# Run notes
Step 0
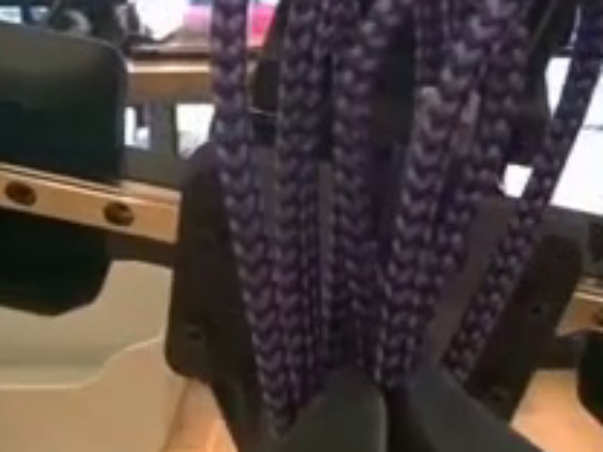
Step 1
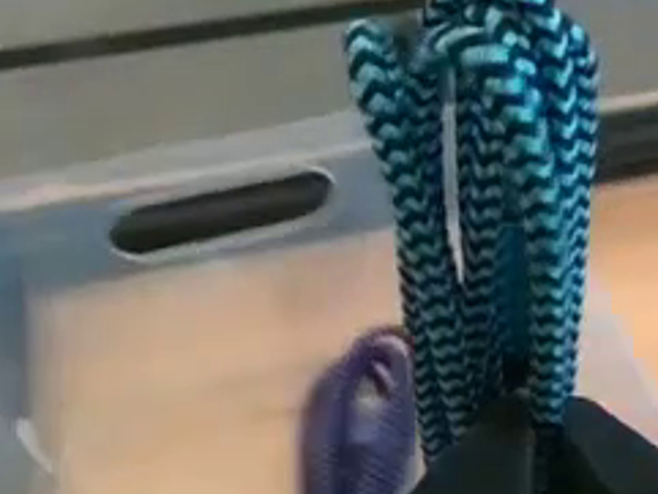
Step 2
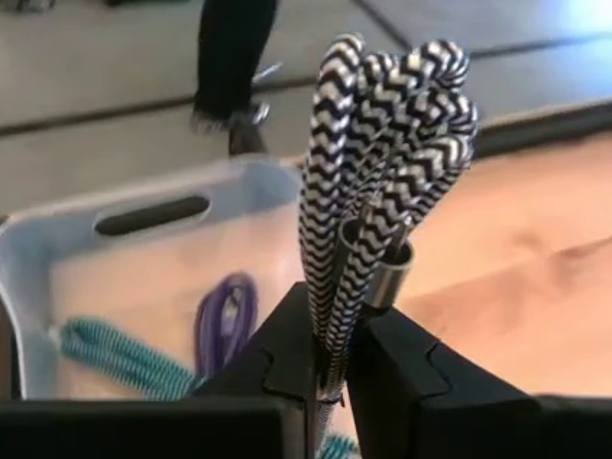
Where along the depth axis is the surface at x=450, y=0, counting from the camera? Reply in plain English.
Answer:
From where the picture was taken, the surface at x=450, y=0 is about 2.665m away.
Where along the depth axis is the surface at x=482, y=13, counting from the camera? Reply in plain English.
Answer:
The distance from the camera to the surface at x=482, y=13 is 2.578m.
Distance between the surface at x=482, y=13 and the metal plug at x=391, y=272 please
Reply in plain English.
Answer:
Taking depth into account, the surface at x=482, y=13 and the metal plug at x=391, y=272 are 2.930m apart.
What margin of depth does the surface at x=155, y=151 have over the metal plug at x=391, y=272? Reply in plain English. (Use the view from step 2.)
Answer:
The depth gap between the metal plug at x=391, y=272 and the farther surface at x=155, y=151 is 1.601m.
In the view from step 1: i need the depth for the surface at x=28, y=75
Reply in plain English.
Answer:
The picture puts the surface at x=28, y=75 at a depth of 1.855m.
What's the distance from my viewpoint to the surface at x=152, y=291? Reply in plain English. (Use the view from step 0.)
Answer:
Seen from the camera, the surface at x=152, y=291 lies at a depth of 0.648m.
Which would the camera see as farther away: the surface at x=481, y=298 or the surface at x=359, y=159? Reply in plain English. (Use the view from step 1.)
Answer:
Of the two, the surface at x=481, y=298 and the surface at x=359, y=159, the farther is the surface at x=359, y=159.
